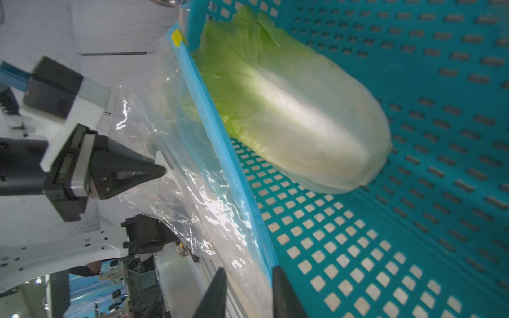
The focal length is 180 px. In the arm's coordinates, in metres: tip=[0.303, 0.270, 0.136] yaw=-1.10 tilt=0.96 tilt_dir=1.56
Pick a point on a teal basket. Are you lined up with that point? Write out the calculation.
Teal basket: at (413, 234)
Where the gripper would land if lowered straight down: (325, 231)
Error right in the picture ~ 0.044 m
Error up in the picture ~ 0.001 m
Picture right, in the arm's axes = (cos(yaw), sin(yaw)) = (cos(-1.10), sin(-1.10)) = (0.454, -0.891)
Picture up, in the arm's axes = (-sin(yaw), cos(yaw)) = (0.891, 0.454)
Move = error right * picture right + error up * picture up = 0.044 * (0.454, -0.891) + 0.001 * (0.891, 0.454) = (0.021, -0.039) m
New position = tip + move = (0.303, 0.270) + (0.021, -0.039) = (0.324, 0.231) m
Length of the move = sqrt(0.021**2 + (-0.039)**2) = 0.044 m
Lined up (within 0.02 m)? 0.044 >= 0.02, so no
